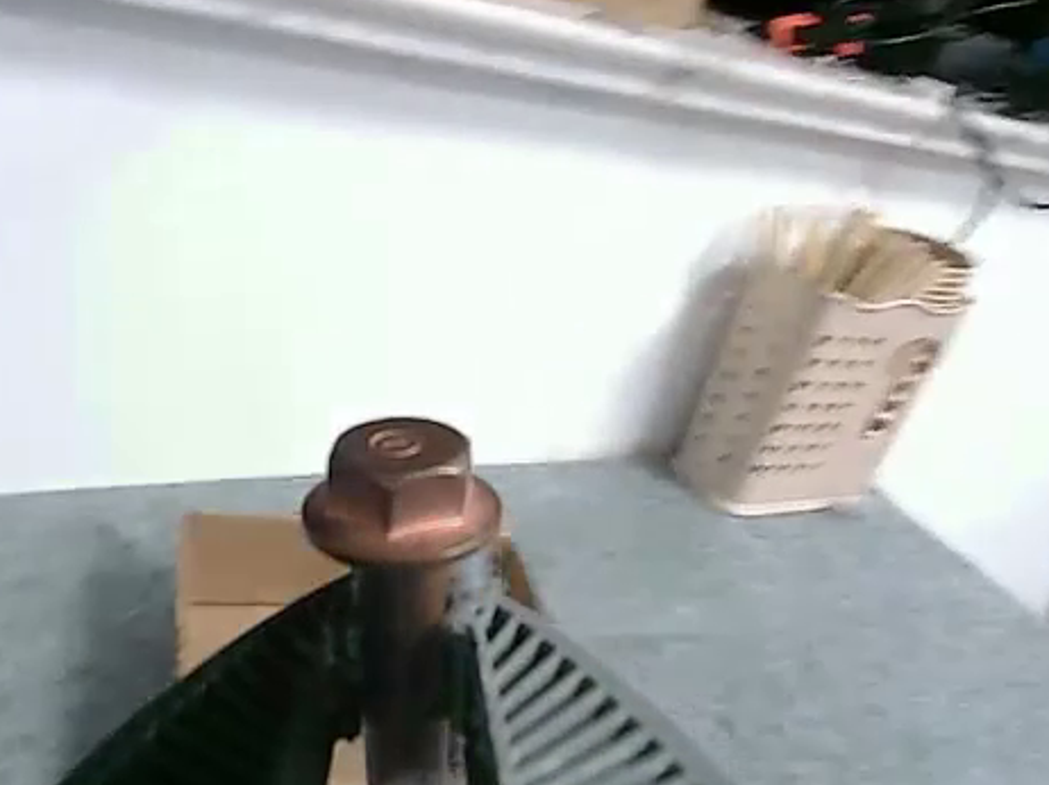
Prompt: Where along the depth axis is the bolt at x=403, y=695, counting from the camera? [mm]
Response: 114

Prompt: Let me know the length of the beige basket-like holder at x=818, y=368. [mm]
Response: 210

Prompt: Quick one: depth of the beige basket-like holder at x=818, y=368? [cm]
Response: 62.8

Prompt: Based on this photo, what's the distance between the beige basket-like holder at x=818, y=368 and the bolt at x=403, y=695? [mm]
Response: 570

